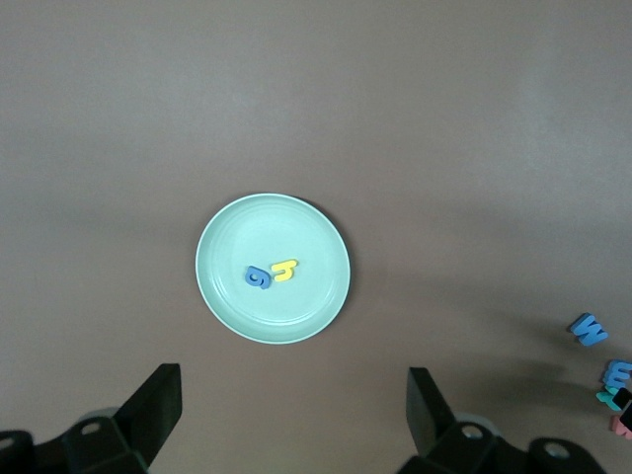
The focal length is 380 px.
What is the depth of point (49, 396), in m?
0.593
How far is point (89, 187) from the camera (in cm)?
51.2
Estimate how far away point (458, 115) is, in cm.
45.0
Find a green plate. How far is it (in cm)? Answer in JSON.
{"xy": [262, 231], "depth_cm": 49.7}
